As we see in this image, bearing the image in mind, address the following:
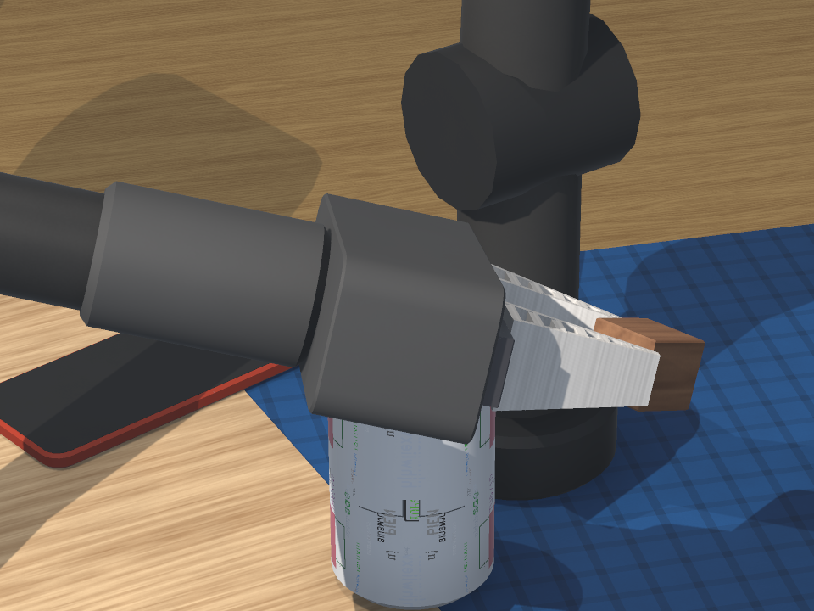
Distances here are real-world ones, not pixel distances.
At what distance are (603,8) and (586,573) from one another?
2.477 meters

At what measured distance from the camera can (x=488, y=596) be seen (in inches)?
51.79

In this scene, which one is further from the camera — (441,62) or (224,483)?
(224,483)

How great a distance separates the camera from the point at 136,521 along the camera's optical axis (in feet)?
4.482

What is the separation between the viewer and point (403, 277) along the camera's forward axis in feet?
3.068

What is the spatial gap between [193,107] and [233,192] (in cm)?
22.4

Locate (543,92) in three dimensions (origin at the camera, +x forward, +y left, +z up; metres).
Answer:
(1.293, -0.060, 0.093)

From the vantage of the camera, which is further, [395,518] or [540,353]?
[395,518]

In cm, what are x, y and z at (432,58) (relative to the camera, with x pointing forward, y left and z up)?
(130.3, -1.1, 10.9)

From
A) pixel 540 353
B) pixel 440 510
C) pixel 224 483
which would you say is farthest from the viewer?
pixel 224 483

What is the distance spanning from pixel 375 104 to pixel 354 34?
201mm

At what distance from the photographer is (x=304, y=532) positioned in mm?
1358

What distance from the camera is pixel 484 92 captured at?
1.280 m

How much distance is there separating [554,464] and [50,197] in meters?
0.455

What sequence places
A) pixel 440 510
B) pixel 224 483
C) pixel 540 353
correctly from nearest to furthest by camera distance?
pixel 540 353
pixel 440 510
pixel 224 483

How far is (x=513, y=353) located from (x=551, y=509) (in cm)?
42.6

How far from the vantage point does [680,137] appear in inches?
135.25

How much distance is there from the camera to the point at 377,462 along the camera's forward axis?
1.263m

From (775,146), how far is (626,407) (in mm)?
2003

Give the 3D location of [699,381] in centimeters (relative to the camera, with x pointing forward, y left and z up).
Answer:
(147.2, -14.5, -3.8)

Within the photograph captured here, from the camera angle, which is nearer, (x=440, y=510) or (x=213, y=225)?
(x=213, y=225)

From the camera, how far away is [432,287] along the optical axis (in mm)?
936

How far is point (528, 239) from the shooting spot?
4.365ft
